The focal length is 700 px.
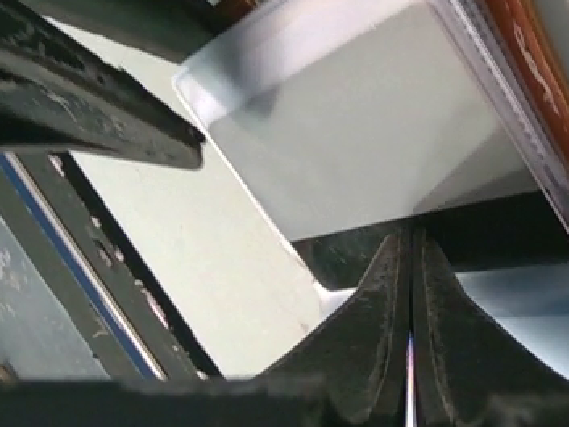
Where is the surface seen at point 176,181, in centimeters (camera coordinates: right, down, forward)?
(-3.5, -1.1, 24.5)

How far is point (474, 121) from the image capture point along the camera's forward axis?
0.117m

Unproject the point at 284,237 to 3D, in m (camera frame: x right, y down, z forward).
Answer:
(0.001, 0.006, 0.185)

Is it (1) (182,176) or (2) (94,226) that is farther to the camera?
(2) (94,226)

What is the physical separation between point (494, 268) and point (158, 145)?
76 millimetres

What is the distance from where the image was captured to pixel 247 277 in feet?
0.782

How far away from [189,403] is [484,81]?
0.091 meters

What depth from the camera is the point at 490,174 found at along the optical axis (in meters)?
0.122

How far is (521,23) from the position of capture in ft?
0.349

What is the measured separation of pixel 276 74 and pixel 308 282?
7.9cm

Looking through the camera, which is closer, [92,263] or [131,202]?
[131,202]

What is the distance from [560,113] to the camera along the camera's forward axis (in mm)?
108

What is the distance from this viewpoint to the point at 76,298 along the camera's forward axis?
391 mm

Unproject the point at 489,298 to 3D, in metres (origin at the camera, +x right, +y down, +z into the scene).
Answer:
(0.042, 0.018, 0.138)

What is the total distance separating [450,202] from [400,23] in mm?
37

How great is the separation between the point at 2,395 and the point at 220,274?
219 millimetres

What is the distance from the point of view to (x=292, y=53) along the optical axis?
0.142 meters

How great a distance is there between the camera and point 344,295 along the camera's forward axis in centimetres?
18.2

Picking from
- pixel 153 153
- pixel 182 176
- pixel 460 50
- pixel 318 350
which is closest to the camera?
pixel 318 350

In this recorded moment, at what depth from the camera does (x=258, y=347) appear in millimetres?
259

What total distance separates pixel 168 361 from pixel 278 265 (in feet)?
0.457

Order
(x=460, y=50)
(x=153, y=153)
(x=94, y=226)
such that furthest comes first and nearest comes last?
(x=94, y=226) > (x=153, y=153) > (x=460, y=50)

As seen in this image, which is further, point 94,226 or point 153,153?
point 94,226
